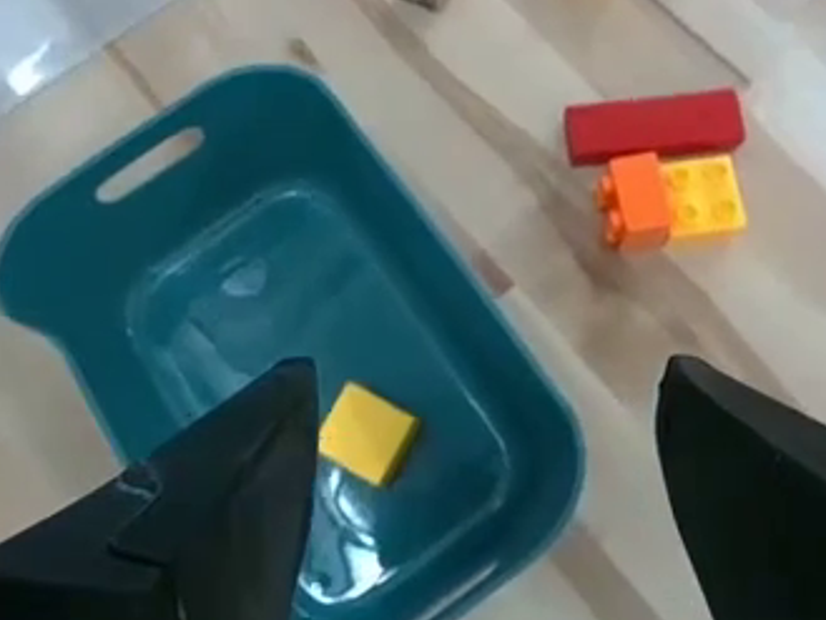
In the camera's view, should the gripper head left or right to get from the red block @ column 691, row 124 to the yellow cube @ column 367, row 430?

left

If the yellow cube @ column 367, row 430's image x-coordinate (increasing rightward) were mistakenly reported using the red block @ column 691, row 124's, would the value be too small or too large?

too large

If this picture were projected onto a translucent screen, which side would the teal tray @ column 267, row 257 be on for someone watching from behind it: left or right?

right

